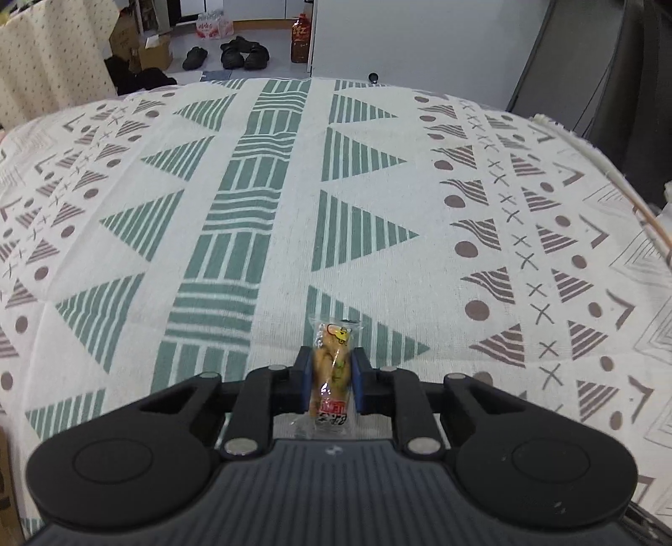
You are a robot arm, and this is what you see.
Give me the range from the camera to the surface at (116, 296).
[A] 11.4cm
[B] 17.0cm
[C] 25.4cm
[B] 17.0cm
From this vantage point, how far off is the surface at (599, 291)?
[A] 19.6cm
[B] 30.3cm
[A] 19.6cm
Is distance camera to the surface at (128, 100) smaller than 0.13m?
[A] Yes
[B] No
[B] No
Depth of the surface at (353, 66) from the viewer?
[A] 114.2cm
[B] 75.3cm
[A] 114.2cm
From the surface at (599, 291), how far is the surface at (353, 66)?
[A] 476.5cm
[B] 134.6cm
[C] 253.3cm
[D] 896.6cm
[B] 134.6cm
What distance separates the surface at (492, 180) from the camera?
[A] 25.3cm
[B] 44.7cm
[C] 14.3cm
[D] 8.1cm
[A] 25.3cm
